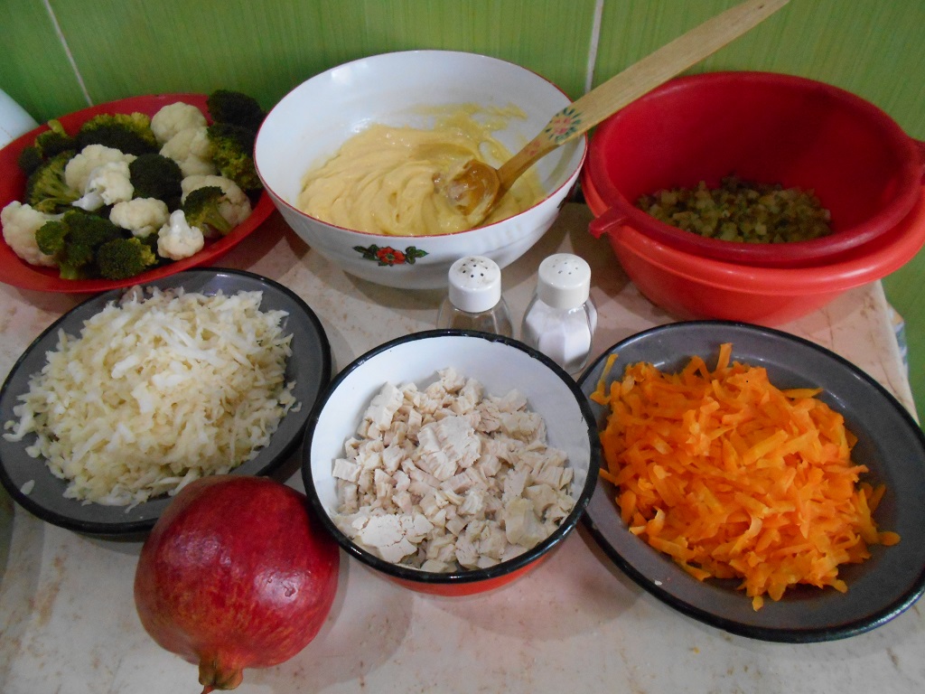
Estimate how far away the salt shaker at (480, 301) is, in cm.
45.5
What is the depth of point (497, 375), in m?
0.350
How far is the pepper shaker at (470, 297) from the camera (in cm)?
45.5
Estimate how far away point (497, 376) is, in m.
0.350
